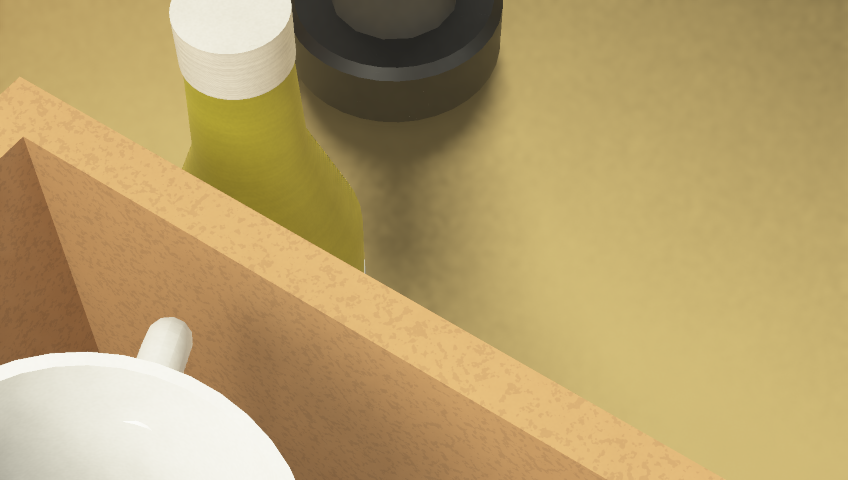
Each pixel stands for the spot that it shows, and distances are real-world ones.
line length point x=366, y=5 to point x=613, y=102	120 millimeters
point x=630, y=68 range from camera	652 millimeters
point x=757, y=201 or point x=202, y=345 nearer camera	Point x=202, y=345
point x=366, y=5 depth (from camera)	600 millimeters
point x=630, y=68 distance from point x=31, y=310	344 millimeters
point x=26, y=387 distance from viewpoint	266 millimeters
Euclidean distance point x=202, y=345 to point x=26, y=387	112 millimeters
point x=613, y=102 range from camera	640 millimeters
